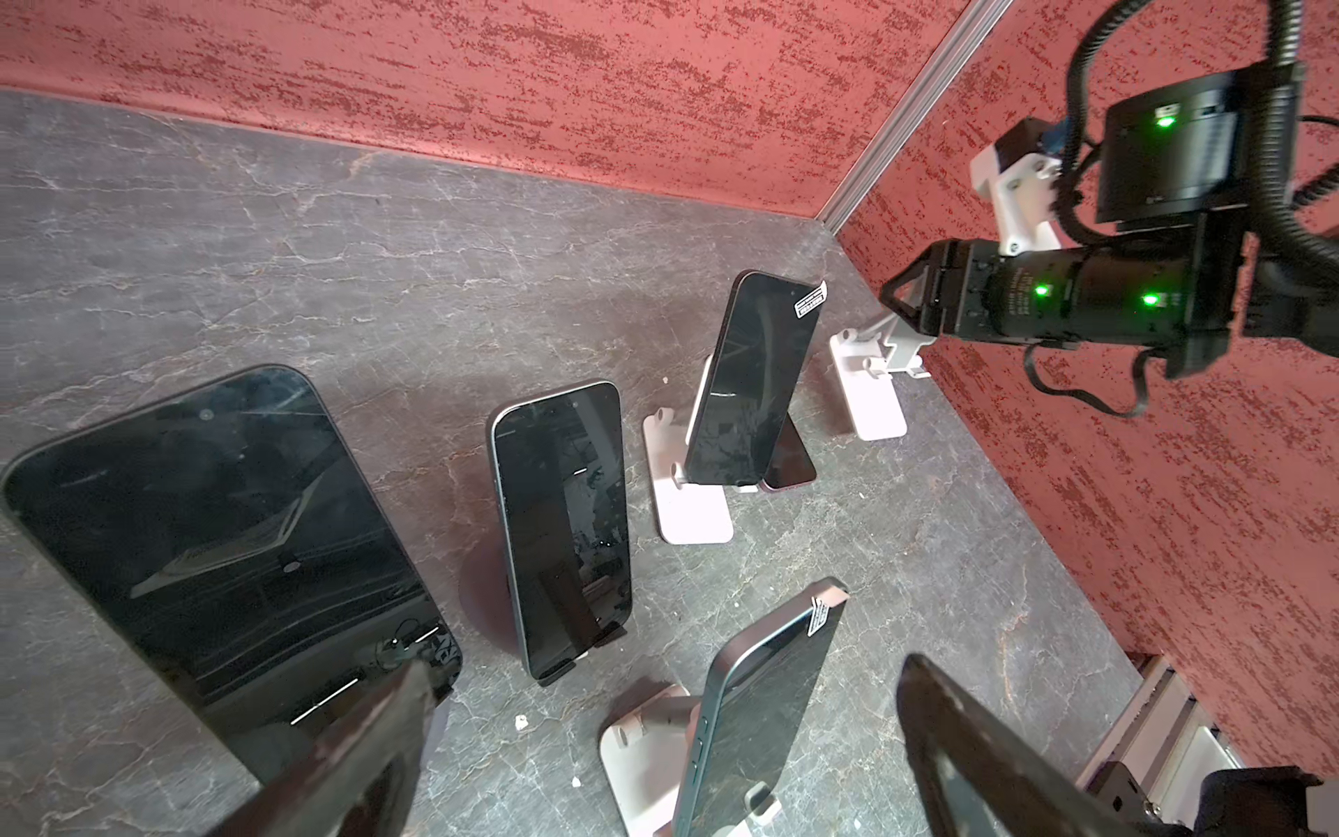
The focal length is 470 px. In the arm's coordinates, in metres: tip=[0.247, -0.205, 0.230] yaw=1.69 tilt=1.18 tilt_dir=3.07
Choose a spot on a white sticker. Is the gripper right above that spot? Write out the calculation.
White sticker: pixel (816, 298)
Going straight down, the gripper lands at: (498, 762)
Offset right in the picture: about 0.136 m
Offset up in the picture: about 0.236 m
Picture right, in the arm's axes = (cos(yaw), sin(yaw)) = (cos(1.69), sin(1.69)) = (-0.119, 0.993)
Picture up, in the arm's axes = (-sin(yaw), cos(yaw)) = (-0.993, -0.119)
Move = offset right * picture right + offset up * picture up = 0.136 * (-0.119, 0.993) + 0.236 * (-0.993, -0.119) = (-0.251, 0.107) m
New position = tip + move = (0.247, -0.205) + (-0.251, 0.107) = (-0.004, -0.098) m
Distance to move = sqrt((-0.251)^2 + 0.107^2) = 0.273 m
Lined up (within 0.02 m)? 0.273 >= 0.02, so no
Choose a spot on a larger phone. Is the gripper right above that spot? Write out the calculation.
Larger phone: pixel (555, 437)
Going straight down, the gripper lands at: (498, 762)
Offset right in the picture: about -0.016 m, after correcting for the viewing angle (in raw pixels, the point is right of the landing spot)
Offset up in the picture: about 0.112 m
Picture right, in the arm's axes = (cos(yaw), sin(yaw)) = (cos(1.69), sin(1.69)) = (-0.119, 0.993)
Picture up, in the arm's axes = (-sin(yaw), cos(yaw)) = (-0.993, -0.119)
Move = offset right * picture right + offset up * picture up = -0.016 * (-0.119, 0.993) + 0.112 * (-0.993, -0.119) = (-0.109, -0.029) m
New position = tip + move = (0.247, -0.205) + (-0.109, -0.029) = (0.138, -0.234) m
Distance to move = sqrt((-0.109)^2 + (-0.029)^2) = 0.113 m
Lined up (within 0.02 m)? 0.113 >= 0.02, so no
